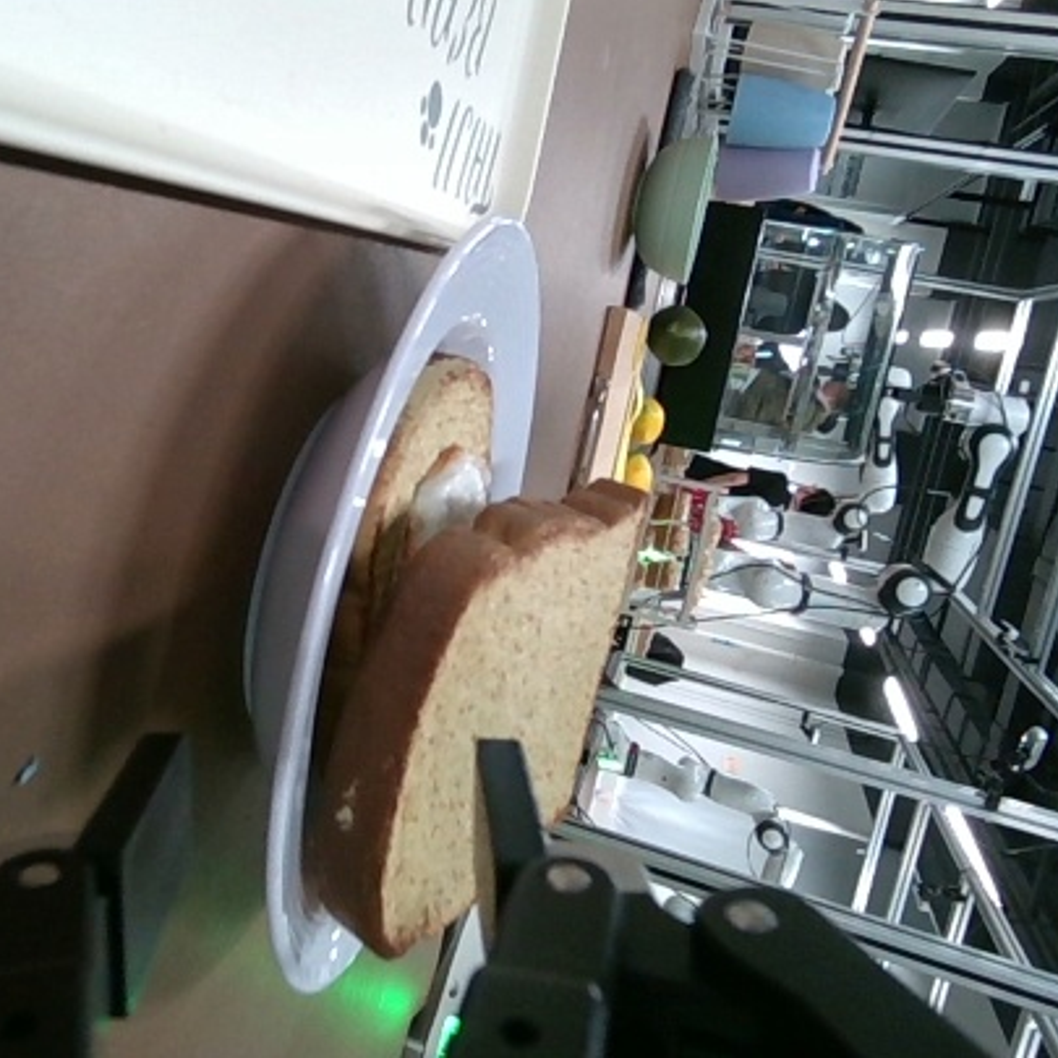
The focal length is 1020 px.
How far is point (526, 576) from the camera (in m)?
0.25
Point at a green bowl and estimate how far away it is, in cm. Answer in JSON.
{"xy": [675, 194], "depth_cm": 89.2}
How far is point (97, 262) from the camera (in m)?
0.16
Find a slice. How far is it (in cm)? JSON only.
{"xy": [495, 641], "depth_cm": 24.1}
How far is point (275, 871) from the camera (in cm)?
20.5
